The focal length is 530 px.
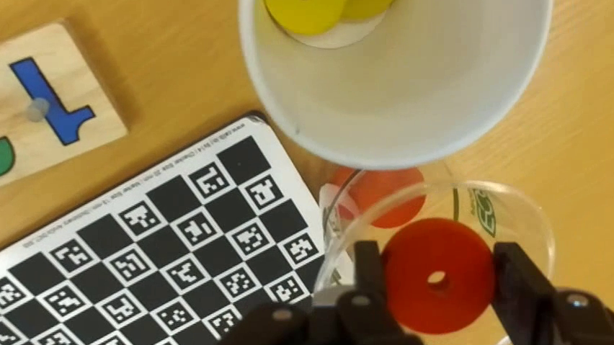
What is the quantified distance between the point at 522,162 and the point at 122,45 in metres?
0.221

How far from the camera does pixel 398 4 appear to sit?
0.237 meters

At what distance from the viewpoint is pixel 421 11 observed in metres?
0.224

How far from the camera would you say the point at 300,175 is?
0.278 m

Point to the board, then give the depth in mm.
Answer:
(96, 308), 287 mm

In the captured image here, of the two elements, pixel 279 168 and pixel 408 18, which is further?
pixel 279 168

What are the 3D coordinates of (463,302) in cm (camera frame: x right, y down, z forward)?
(4.9, 4.1, 16.2)

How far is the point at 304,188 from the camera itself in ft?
0.902

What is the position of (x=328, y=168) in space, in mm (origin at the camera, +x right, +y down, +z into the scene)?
(12, -2, 282)

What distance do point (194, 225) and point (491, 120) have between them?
6.53 inches

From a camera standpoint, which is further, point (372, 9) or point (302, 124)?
point (372, 9)

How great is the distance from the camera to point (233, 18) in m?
0.243

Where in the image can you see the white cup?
(441, 70)

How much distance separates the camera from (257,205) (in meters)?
0.276

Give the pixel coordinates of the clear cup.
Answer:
(524, 229)

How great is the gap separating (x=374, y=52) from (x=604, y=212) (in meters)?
0.202

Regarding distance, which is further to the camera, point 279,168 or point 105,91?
point 279,168

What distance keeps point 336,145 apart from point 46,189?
16.8 cm

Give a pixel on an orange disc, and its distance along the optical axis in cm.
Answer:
[448, 254], 16.2 cm

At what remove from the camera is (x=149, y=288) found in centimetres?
28.6

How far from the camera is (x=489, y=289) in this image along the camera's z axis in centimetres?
16.2
